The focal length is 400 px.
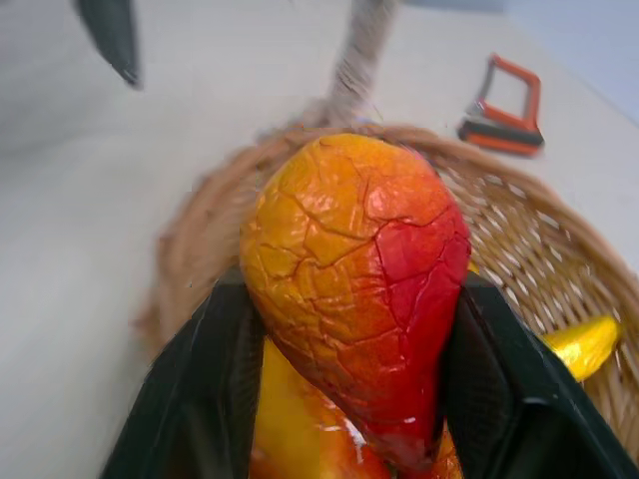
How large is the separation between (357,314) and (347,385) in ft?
0.048

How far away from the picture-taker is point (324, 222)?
69 millimetres

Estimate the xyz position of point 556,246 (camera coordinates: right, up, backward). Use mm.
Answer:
(120, -4, -193)

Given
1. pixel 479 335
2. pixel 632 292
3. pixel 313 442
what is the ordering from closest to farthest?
1. pixel 479 335
2. pixel 313 442
3. pixel 632 292

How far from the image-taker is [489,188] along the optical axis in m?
0.199

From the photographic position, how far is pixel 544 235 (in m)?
0.195

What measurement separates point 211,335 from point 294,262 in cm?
1.8

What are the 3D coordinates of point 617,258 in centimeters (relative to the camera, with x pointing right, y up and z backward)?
(13.5, -0.9, -17.3)

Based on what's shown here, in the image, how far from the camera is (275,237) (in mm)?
72

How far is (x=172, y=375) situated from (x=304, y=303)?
0.079 ft

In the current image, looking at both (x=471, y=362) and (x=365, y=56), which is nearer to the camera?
(x=471, y=362)

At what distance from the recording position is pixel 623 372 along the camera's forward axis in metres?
0.164

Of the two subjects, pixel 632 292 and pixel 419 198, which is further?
pixel 632 292

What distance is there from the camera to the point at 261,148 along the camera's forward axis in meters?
0.163

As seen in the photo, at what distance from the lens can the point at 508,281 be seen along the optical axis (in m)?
0.214

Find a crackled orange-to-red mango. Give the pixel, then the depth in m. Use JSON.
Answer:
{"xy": [357, 290], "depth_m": 0.066}

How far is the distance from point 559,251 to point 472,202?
48 mm

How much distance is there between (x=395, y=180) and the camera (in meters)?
0.073
